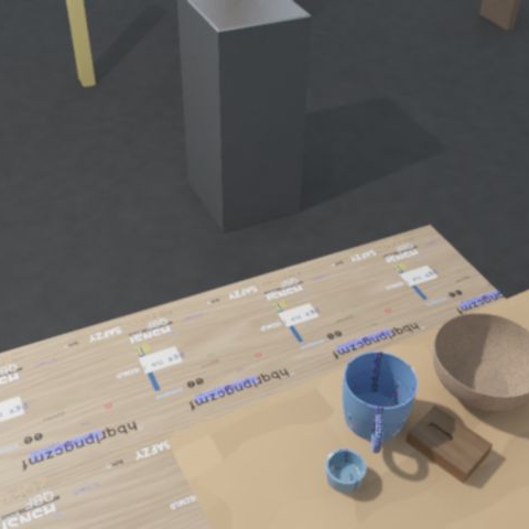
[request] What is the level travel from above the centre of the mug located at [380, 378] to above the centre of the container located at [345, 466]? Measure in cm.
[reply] 10.4
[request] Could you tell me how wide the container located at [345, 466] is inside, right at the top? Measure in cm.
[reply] 4.3
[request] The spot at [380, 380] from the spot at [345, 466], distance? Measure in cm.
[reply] 13.5
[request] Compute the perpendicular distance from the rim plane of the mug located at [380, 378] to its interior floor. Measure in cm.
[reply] 7.4
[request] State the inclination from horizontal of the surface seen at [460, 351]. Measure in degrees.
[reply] 42
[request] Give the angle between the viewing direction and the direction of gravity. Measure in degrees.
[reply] 49
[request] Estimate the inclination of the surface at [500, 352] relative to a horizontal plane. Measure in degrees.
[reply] 46
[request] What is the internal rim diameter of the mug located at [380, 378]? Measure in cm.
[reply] 9.0
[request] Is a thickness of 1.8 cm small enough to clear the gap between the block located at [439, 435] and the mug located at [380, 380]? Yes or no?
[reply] No
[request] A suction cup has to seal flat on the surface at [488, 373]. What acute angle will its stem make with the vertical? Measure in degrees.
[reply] 1
